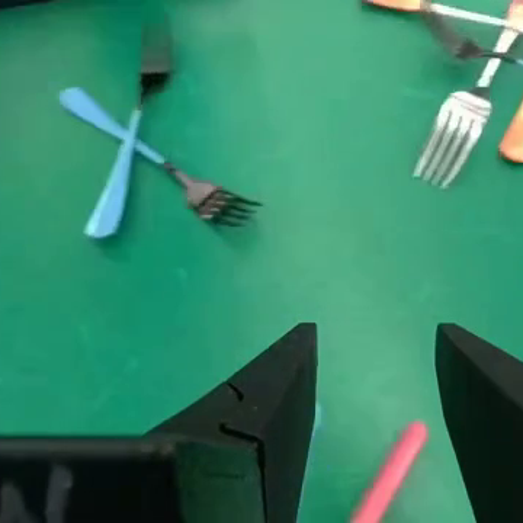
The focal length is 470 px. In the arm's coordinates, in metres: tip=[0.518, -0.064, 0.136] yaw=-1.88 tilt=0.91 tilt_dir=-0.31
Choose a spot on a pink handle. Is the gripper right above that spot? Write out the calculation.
Pink handle: at (408, 445)
Going straight down, the gripper lands at: (354, 448)
Error right in the picture: about 0.023 m
Error up in the picture: about -0.001 m
Picture right, in the arm's axes = (cos(yaw), sin(yaw)) = (cos(-1.88), sin(-1.88)) = (-0.304, -0.953)
Picture up, in the arm's axes = (-sin(yaw), cos(yaw)) = (0.953, -0.304)
Move = error right * picture right + error up * picture up = 0.023 * (-0.304, -0.953) + (-0.001) * (0.953, -0.304) = (-0.008, -0.022) m
New position = tip + move = (0.518, -0.064) + (-0.008, -0.022) = (0.510, -0.086) m
Distance to move = sqrt((-0.008)^2 + (-0.022)^2) = 0.023 m
Lined up (within 0.02 m)? 0.023 >= 0.02, so no
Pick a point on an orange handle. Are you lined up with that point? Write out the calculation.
Orange handle: at (522, 137)
Going straight down, the gripper lands at: (354, 448)
Error right in the picture: about 0.112 m
Error up in the picture: about 0.190 m
Picture right, in the arm's axes = (cos(yaw), sin(yaw)) = (cos(-1.88), sin(-1.88)) = (-0.304, -0.953)
Picture up, in the arm's axes = (-sin(yaw), cos(yaw)) = (0.953, -0.304)
Move = error right * picture right + error up * picture up = 0.112 * (-0.304, -0.953) + 0.190 * (0.953, -0.304) = (0.147, -0.164) m
New position = tip + move = (0.518, -0.064) + (0.147, -0.164) = (0.665, -0.228) m
Distance to move = sqrt(0.147^2 + (-0.164)^2) = 0.220 m
Lined up (within 0.02 m)? 0.220 >= 0.02, so no
